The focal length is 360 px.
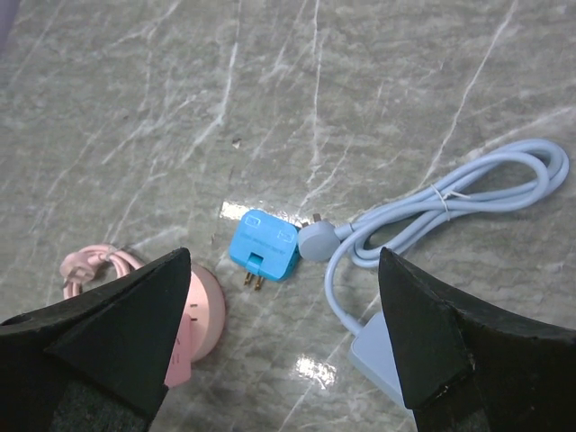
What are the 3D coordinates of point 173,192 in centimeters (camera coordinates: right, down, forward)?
(-13.9, -2.5, 40.5)

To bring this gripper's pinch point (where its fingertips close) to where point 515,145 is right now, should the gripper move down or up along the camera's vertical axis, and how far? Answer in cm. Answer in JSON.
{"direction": "up", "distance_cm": 6.9}

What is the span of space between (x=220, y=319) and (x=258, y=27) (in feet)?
1.066

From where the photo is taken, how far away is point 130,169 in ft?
1.425

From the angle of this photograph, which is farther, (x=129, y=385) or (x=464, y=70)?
(x=464, y=70)

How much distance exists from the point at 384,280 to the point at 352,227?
163 mm

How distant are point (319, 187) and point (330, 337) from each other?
0.138m

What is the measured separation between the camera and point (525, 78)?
0.296 meters

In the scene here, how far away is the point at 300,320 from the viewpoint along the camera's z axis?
32.5cm

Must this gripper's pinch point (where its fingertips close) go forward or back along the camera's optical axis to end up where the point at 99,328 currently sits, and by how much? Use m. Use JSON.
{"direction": "back", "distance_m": 0.066}

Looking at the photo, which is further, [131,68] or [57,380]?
[131,68]

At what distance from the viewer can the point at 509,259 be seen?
275mm

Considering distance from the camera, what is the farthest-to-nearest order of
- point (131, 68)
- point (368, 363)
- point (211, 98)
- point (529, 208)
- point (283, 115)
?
point (131, 68)
point (211, 98)
point (283, 115)
point (529, 208)
point (368, 363)

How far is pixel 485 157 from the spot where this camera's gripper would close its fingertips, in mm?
191

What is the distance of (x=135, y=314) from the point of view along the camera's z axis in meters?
0.100

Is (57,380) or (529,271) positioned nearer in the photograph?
(57,380)

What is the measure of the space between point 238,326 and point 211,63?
0.302 meters

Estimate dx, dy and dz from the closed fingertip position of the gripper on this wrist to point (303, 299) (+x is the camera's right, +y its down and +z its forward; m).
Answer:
(0.014, 0.060, 0.178)

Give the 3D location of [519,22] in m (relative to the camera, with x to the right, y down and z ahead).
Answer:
(0.197, -0.167, 0.306)

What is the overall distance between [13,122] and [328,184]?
0.519m

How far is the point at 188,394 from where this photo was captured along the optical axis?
0.350 meters

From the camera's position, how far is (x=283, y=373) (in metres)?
0.321

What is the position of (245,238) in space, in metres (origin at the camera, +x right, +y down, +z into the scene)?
(-0.048, 0.024, 0.342)

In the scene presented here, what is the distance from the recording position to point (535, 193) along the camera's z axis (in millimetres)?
249

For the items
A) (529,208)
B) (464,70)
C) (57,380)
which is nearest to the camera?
(57,380)

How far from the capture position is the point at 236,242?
345 mm

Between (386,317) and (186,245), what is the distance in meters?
0.292
